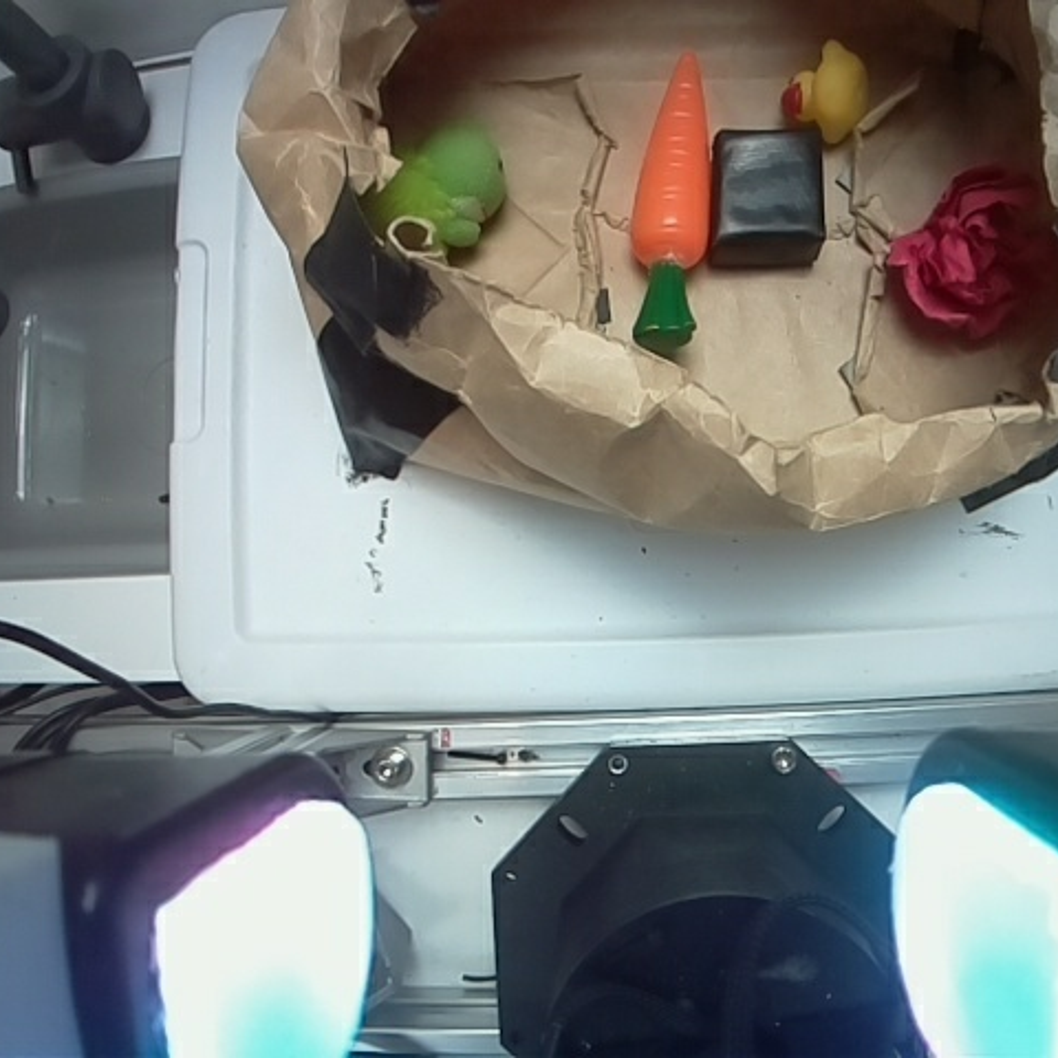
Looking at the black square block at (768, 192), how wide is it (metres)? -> 0.042 metres
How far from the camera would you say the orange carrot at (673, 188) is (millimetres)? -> 270 millimetres
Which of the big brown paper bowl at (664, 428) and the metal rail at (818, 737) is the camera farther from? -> the metal rail
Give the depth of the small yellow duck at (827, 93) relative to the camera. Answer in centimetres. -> 27.5 centimetres
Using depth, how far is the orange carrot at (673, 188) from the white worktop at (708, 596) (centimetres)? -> 15.5 centimetres
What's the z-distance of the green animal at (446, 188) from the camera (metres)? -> 0.261 metres
